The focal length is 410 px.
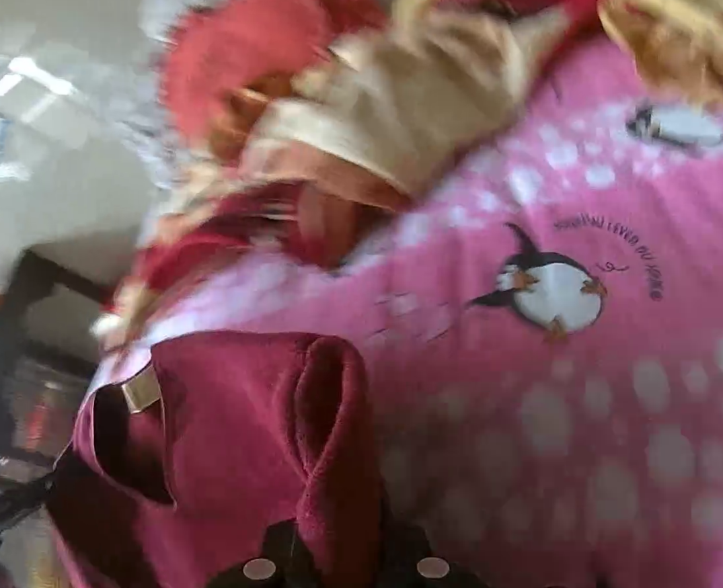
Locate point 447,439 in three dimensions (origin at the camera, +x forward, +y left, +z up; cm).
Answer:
(13.6, -3.1, -5.1)

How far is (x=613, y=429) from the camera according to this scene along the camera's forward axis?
10.3 cm

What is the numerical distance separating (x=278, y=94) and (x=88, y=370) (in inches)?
88.37

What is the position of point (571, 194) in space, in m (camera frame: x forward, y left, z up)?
(0.152, -0.087, 0.045)

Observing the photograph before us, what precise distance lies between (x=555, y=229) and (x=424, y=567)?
0.430ft

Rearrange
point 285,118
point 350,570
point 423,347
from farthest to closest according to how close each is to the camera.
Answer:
point 285,118
point 423,347
point 350,570

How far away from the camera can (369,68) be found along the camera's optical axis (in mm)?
225

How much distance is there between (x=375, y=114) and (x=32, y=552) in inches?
95.21

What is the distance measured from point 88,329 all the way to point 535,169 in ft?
6.959

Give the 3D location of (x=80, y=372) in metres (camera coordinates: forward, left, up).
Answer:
(1.945, 1.636, -0.377)

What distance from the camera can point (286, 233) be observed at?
24.3cm

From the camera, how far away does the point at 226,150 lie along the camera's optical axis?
448mm

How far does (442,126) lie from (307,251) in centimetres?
10.6

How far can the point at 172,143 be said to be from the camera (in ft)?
2.406

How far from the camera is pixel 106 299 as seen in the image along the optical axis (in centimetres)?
155.6

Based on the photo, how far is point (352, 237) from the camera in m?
0.227

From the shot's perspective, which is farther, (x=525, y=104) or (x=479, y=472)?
(x=525, y=104)

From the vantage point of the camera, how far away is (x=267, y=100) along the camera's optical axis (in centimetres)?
44.7

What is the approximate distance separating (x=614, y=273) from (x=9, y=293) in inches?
68.20

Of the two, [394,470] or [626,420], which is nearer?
[626,420]

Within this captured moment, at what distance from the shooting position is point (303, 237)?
23.6 cm

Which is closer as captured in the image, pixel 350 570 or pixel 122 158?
pixel 350 570

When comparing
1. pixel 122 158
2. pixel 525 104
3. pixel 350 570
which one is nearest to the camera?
pixel 350 570
